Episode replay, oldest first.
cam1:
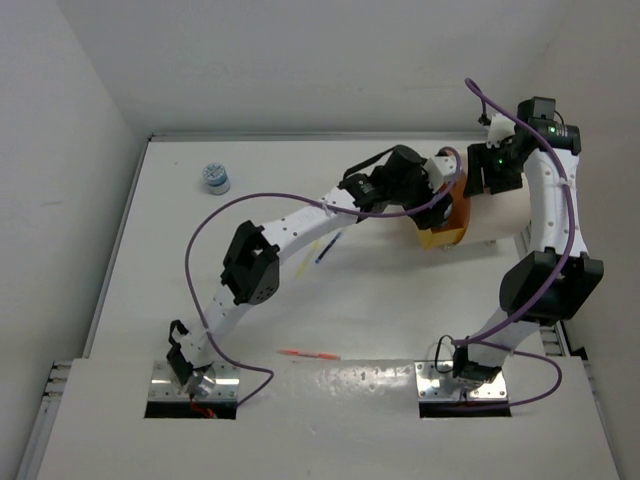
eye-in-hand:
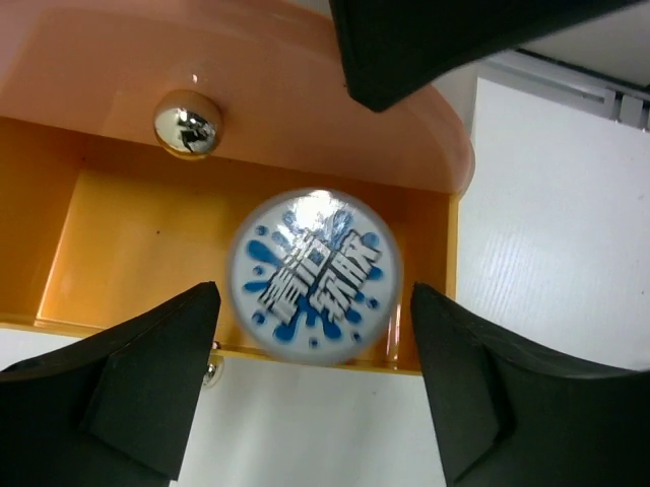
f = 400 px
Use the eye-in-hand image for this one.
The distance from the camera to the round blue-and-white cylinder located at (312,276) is 16.7cm.
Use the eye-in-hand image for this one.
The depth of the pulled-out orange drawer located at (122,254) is 23.4cm.
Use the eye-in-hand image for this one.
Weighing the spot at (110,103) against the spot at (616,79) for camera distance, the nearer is the spot at (110,103).
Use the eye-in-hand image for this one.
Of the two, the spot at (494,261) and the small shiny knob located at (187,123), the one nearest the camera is the small shiny knob located at (187,123).
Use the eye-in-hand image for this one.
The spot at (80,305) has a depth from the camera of 22.6cm.
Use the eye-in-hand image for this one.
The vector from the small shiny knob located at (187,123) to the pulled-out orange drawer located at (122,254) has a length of 13.9cm.
